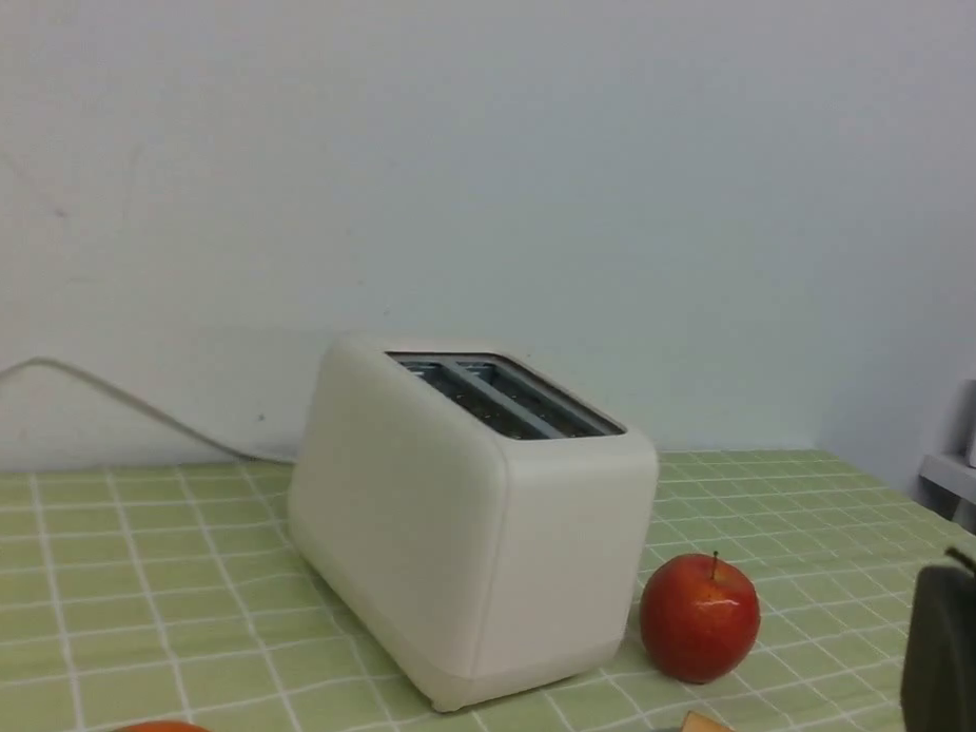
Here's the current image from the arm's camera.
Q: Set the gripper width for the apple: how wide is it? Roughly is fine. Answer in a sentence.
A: My estimate is 8cm.
